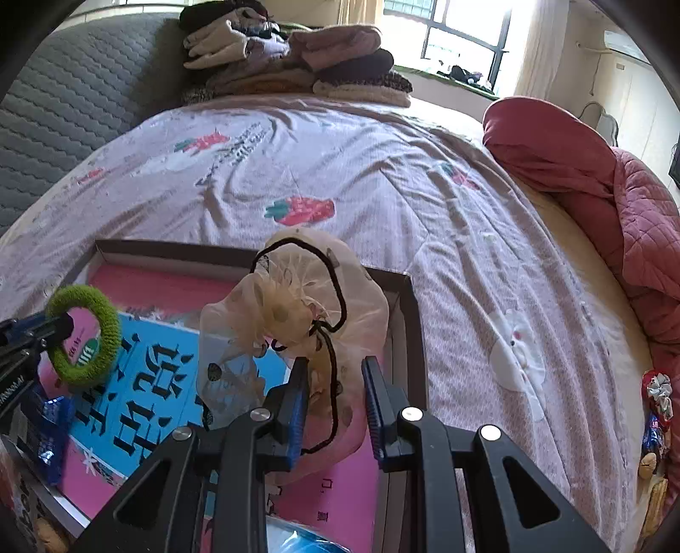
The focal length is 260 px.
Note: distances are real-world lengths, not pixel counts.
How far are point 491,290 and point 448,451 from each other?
0.200m

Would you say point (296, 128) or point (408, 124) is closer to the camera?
point (296, 128)

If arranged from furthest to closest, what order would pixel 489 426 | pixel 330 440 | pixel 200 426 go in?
pixel 200 426, pixel 330 440, pixel 489 426

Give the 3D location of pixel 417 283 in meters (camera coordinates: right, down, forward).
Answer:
(0.067, -0.012, 0.212)

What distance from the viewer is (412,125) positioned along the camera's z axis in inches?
19.36

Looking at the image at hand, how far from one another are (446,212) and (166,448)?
328mm

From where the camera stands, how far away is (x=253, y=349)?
0.112 meters

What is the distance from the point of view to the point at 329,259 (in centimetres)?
10.8

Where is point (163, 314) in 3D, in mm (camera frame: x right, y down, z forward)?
(-131, 12, 166)

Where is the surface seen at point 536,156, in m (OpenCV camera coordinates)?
(0.458, -0.325, 0.404)

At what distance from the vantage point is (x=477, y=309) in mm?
197

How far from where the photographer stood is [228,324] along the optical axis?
4.31 inches

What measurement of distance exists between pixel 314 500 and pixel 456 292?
19.1cm

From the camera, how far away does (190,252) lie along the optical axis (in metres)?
0.181

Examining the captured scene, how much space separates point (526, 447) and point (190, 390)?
222 millimetres

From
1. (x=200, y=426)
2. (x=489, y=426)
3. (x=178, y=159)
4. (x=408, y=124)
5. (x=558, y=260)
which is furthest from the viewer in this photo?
(x=408, y=124)

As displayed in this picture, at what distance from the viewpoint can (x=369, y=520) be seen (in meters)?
0.097

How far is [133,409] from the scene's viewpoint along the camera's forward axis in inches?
4.58

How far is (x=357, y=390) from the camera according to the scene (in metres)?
0.097

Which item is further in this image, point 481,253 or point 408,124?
point 408,124

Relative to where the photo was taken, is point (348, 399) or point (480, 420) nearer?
point (348, 399)

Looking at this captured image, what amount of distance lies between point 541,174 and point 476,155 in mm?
199

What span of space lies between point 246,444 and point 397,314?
0.138 m
